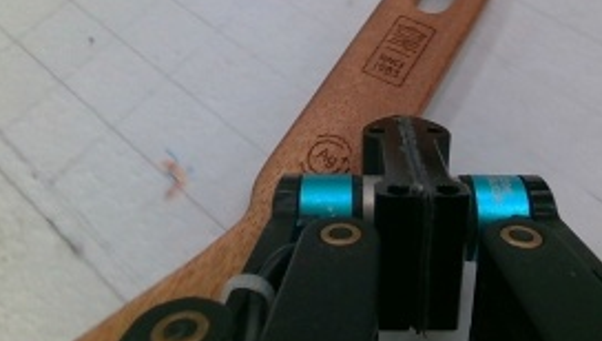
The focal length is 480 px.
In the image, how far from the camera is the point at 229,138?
0.405ft

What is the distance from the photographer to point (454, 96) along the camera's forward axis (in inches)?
4.64

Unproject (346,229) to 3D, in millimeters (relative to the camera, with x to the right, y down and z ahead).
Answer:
(6, 8, 65)

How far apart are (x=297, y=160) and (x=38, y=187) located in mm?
67

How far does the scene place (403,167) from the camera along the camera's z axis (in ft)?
0.25

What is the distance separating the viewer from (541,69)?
0.12 metres

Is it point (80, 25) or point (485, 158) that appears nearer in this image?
point (485, 158)

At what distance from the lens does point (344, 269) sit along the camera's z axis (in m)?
0.06

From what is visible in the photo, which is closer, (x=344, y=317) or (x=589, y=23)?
(x=344, y=317)

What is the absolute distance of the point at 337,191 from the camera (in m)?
0.08

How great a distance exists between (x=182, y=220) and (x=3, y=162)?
0.170ft

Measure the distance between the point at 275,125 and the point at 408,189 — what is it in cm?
5.9

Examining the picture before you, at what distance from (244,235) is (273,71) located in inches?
1.93

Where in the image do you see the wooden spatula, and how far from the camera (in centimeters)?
(372, 91), 10.9 centimeters

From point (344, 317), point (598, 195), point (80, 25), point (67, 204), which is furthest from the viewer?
point (80, 25)

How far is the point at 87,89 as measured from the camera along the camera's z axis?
0.14m

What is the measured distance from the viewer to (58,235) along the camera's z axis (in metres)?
0.12

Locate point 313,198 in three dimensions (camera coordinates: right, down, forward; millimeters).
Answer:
(2, 4, 77)
